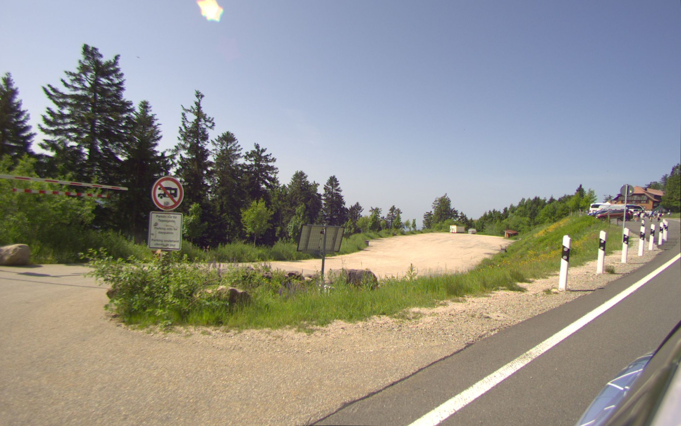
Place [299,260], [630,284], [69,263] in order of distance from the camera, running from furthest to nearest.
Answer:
1. [299,260]
2. [69,263]
3. [630,284]

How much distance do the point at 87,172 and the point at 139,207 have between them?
7.34 m

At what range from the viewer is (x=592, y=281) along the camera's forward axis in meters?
7.76

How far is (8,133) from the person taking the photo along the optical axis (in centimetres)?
3354

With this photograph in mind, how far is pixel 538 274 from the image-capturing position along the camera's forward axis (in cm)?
849

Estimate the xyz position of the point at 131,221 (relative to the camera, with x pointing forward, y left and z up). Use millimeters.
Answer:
(42264, 24532, -1460)

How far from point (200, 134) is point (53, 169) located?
62.4 ft

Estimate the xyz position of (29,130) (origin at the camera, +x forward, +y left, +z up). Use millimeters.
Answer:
(41626, 36268, 8906)

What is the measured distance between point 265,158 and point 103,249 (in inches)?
2547

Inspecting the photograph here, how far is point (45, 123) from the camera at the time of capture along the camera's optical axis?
38234 millimetres

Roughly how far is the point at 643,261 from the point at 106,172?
147ft

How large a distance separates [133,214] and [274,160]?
29.7 m

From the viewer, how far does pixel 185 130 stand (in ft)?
165

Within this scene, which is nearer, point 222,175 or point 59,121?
point 59,121

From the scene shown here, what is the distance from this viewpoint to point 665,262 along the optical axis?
10.2 metres

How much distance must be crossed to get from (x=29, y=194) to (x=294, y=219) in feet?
82.7

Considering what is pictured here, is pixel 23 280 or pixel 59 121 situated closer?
pixel 23 280

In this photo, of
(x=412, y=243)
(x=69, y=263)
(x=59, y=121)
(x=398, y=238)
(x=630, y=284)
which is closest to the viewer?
(x=630, y=284)

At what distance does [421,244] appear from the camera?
65765 millimetres

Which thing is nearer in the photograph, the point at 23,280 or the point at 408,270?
the point at 23,280

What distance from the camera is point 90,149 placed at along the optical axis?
40.3 m

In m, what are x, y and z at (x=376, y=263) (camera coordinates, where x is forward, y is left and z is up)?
(36.70, -4.26, -5.43)

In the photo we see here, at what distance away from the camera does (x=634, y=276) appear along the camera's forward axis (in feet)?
26.6
